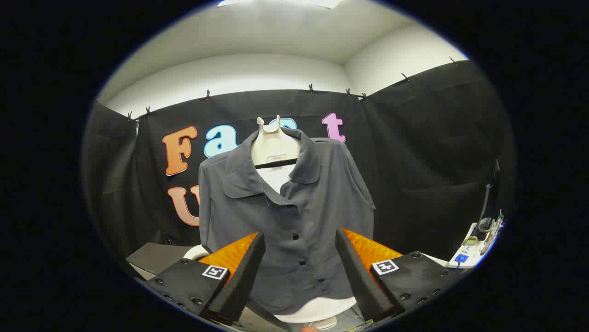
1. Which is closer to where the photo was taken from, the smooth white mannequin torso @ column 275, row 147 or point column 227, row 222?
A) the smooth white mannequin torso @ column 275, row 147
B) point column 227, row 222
B
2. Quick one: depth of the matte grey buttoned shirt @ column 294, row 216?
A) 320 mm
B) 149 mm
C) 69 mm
A
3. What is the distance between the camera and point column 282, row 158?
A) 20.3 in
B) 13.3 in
B
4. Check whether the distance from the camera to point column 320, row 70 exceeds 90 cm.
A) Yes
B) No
A
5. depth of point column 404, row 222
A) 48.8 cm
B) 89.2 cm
B
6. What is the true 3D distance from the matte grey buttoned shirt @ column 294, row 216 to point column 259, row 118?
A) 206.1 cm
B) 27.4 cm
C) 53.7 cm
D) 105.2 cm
B
